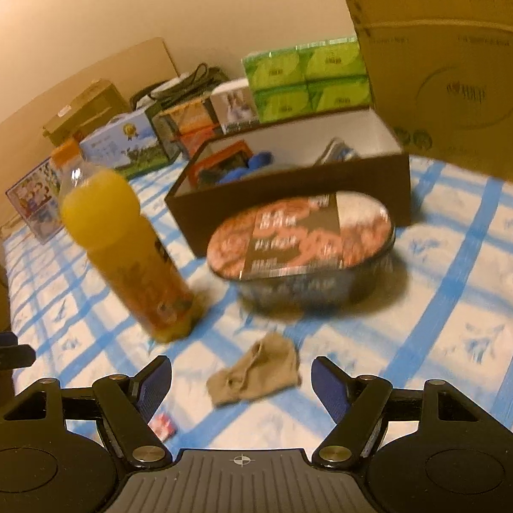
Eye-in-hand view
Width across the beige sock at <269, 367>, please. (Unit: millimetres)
It measures about 48 mm.

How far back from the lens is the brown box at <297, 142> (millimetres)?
Estimated at 572 mm.

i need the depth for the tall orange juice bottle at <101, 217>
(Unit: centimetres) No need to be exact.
Around 30 cm.

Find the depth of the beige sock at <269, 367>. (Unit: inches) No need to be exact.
12 in, roughly.

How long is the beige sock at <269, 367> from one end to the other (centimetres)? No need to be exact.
My estimate is 10 cm.

